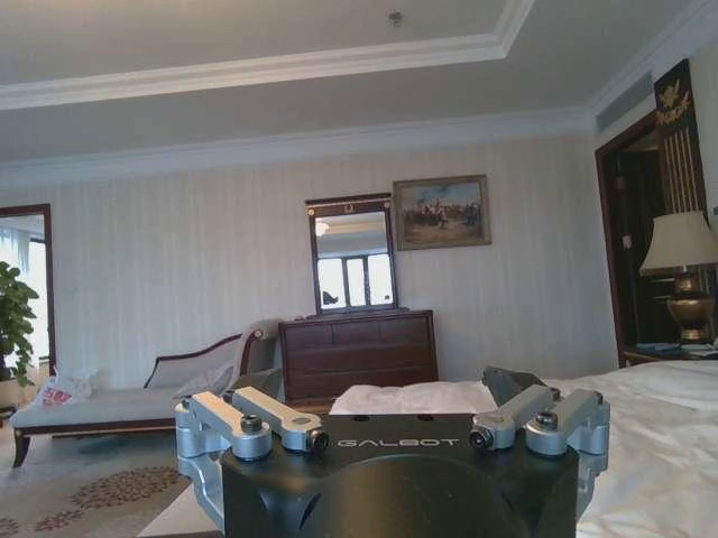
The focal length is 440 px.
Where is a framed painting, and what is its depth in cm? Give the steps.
Location: (443, 212)
Edge pixels: (394, 216), (487, 209)
Span in pixels = √((487 - 394)² + (216 - 209)²) = 93 px
Physical span ≈ 79.2 cm
Depth = focal length · physical span / span in pixels = 440 · 79.2 / 93 = 374.7 cm
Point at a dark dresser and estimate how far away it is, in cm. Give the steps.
Location: (357, 354)
Edge pixels: (281, 363), (436, 350)
Span in pixels = √((436 - 281)² + (363 - 350)²) = 156 px
Physical span ≈ 114.3 cm
Depth = focal length · physical span / span in pixels = 440 · 114.3 / 156 = 322.4 cm
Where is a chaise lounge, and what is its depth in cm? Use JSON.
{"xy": [136, 397], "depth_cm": 327.5}
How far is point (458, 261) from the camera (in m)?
3.756
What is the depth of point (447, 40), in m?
2.870
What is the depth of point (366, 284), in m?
3.753
